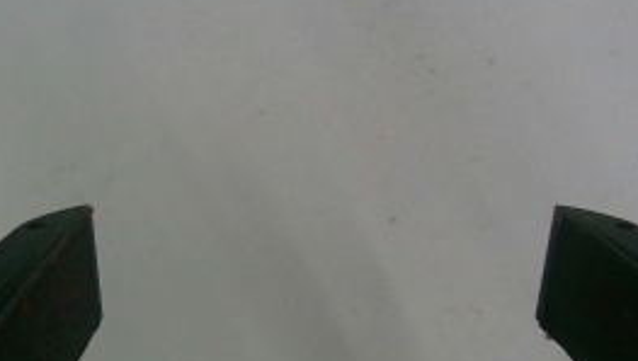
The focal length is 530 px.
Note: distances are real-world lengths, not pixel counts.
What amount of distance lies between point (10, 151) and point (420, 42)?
0.15 m

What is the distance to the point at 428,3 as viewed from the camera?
0.621 ft

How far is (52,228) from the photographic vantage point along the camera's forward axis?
0.269ft

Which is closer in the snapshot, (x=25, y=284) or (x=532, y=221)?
(x=25, y=284)

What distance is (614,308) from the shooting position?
8.4 centimetres

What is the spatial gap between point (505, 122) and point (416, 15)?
48mm

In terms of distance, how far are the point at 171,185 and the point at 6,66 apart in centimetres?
7.4

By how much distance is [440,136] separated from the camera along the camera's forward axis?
0.607 feet

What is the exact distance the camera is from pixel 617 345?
0.275 feet

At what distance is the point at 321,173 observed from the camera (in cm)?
18.2

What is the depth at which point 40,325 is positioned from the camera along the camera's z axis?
70mm

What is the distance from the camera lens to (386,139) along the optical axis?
0.604 ft

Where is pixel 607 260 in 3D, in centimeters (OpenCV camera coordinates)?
(4.4, 1.2, 8.5)

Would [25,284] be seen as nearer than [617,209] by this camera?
Yes

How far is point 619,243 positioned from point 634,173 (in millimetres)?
120

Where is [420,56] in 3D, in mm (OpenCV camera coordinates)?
(35, -42, 187)
